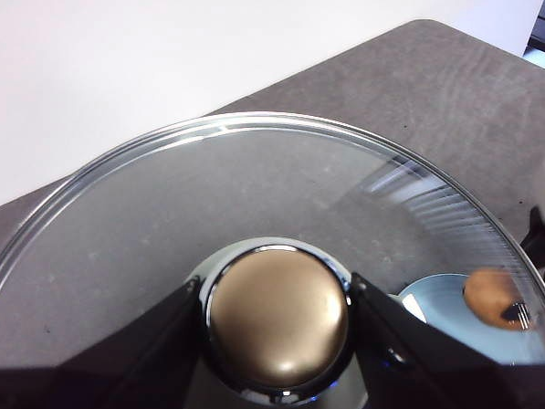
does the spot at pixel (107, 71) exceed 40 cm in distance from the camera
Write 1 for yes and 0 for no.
1
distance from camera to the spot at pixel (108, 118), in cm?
71.8 cm.
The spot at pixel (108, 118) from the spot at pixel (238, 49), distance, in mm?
277 mm.
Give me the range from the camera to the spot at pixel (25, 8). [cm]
55.8 cm.
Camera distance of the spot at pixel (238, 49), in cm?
80.1 cm.
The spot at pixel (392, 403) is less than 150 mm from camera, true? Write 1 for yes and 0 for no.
1
